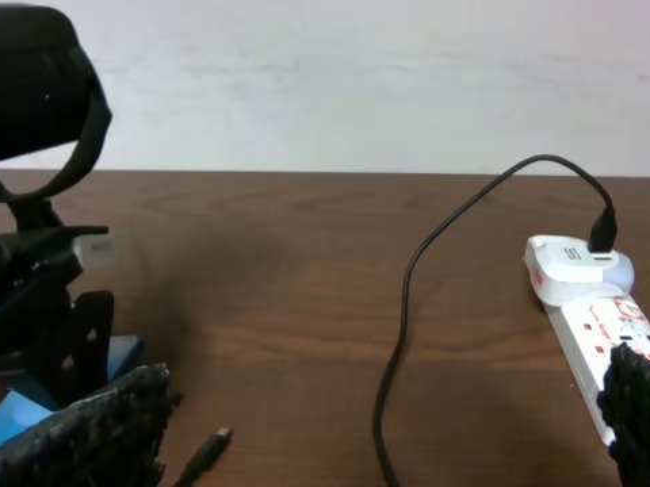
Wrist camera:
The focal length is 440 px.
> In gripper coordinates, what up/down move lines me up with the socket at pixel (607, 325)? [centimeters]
10.5 centimeters down
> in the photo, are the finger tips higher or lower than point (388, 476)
higher
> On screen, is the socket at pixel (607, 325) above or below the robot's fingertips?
above
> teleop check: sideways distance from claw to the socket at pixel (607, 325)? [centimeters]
16.0 centimeters to the right
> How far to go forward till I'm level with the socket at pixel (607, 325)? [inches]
7.0 inches
